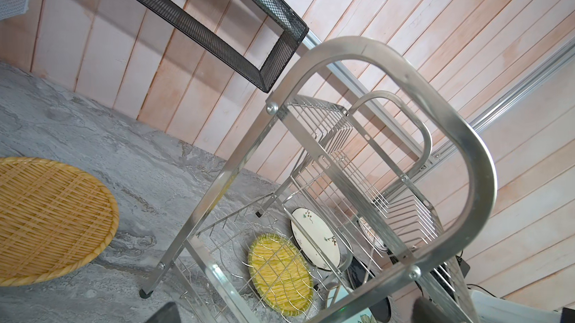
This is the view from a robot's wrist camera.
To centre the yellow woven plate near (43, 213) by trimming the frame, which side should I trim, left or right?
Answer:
right
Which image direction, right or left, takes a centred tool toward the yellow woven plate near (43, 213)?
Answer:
left
